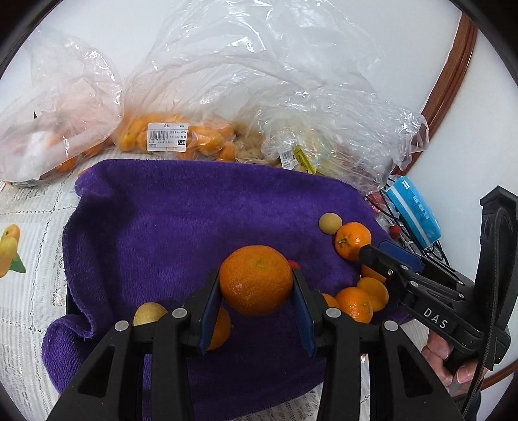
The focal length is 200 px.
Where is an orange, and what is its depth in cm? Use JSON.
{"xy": [256, 277], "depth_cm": 9.7}
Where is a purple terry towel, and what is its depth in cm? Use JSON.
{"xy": [148, 230], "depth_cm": 15.5}
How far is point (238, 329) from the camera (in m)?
0.130
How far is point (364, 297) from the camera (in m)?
0.147
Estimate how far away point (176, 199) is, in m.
0.180
